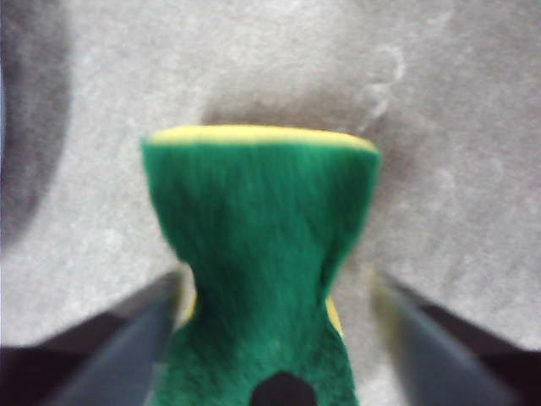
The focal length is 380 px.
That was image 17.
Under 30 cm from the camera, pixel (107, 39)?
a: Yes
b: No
a
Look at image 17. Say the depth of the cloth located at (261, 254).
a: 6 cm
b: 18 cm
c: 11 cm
c
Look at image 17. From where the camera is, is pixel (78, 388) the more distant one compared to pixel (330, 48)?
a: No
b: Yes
a
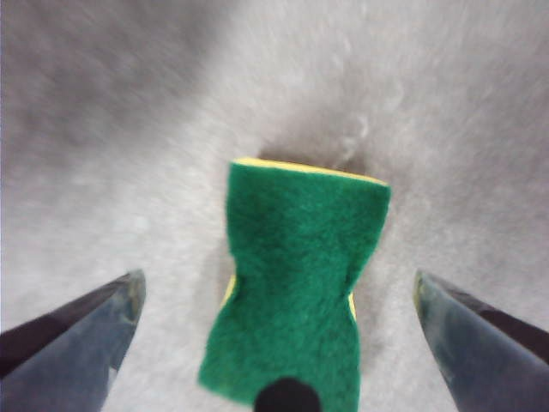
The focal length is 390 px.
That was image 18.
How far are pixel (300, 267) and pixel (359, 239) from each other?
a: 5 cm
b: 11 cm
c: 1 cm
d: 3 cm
d
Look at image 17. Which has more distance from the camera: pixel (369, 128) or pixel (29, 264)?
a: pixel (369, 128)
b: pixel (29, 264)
b
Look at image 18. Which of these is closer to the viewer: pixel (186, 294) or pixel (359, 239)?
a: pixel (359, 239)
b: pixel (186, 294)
a
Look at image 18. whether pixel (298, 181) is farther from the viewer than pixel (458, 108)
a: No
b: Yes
a
